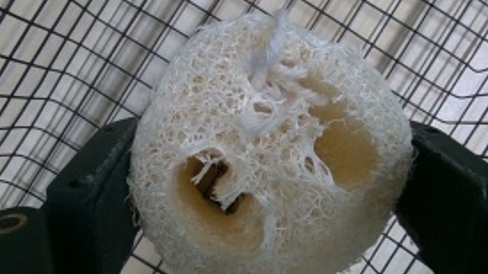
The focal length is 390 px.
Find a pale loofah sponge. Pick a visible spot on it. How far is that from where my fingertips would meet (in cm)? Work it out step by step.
Where the fingertips would meet: pixel (264, 145), depth: about 11.4 cm
Pale loofah sponge: pixel (271, 150), depth: about 6.9 cm
Forward = object depth - fingertip depth = 6.9 - 11.4 = -4.5 cm
Right of the fingertips: about -0.2 cm
Down from the fingertips: about -0.2 cm
Distance = sqrt(forward^2 + right^2 + down^2) = sqrt((-4.5)^2 + (-0.2)^2 + (-0.2)^2) = 4.5 cm
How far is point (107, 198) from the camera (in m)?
0.071
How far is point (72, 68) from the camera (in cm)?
16.3
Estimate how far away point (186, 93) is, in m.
0.068
